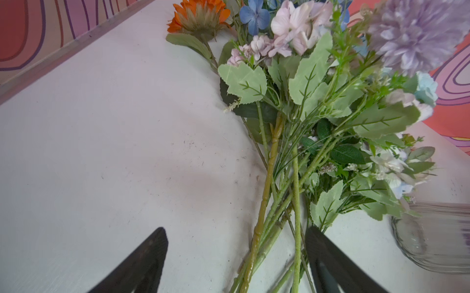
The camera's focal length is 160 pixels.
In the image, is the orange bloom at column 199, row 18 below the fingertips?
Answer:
No
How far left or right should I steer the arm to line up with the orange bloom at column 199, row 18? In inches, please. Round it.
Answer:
Left 2 inches
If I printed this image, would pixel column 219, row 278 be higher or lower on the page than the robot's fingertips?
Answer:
Lower
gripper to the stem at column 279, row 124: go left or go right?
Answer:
Right
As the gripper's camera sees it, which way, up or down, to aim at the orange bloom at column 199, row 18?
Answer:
Up
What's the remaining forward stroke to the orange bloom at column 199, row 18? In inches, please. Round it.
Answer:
About 10 inches
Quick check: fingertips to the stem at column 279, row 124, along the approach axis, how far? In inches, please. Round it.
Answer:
About 6 inches
